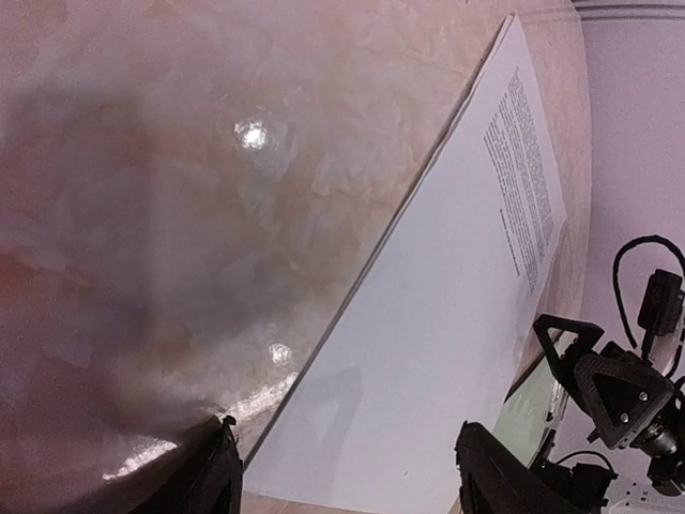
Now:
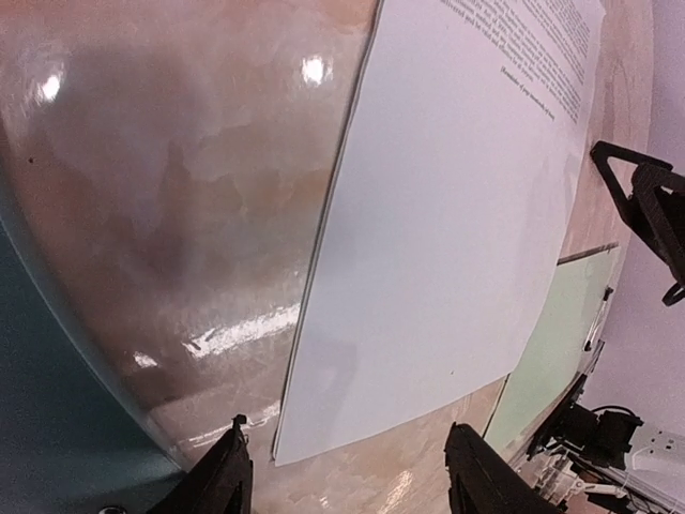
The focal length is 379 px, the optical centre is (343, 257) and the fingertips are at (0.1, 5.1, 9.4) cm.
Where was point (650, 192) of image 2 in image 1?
[588, 377]
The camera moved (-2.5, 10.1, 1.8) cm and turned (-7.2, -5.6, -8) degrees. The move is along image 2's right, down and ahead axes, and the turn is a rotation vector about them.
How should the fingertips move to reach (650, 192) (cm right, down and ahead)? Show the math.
Match in image 1: (588, 377)
Lens distortion: too large to triangulate
Depth ≈ 16.8 cm
Right of the camera ≈ 17.9 cm
Down from the camera ≈ -3.8 cm
Offset = (right, down, depth) − fingertips = (17.9, -3.8, 16.8) − (0.1, 5.1, 9.4) = (17.8, -8.9, 7.4) cm
Between the fingers? no
